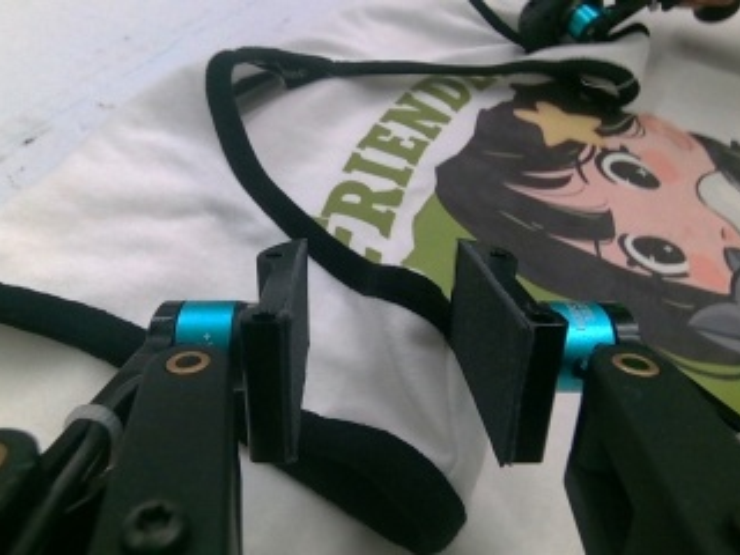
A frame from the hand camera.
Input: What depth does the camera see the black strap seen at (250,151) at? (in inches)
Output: Roughly 6.3 inches.
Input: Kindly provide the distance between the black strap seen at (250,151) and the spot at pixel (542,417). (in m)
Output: About 0.119 meters, straight-line.
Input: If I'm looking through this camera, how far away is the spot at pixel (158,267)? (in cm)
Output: Somewhere near 14.2 centimeters.
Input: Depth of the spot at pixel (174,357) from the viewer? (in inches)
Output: Close to 2.8 inches.
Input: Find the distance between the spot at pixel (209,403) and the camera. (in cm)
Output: Close to 6.1 centimeters.
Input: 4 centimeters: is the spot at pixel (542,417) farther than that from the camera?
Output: yes
